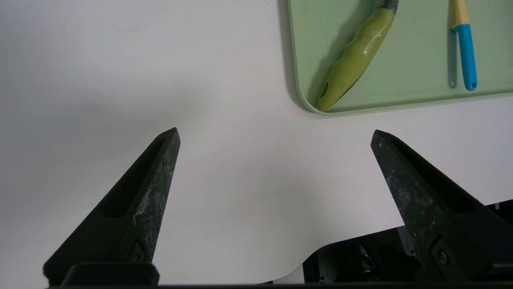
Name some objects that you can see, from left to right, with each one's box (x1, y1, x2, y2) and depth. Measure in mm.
- green tray: [289, 0, 513, 115]; 299 mm
- green handled tool: [317, 0, 398, 110]; 250 mm

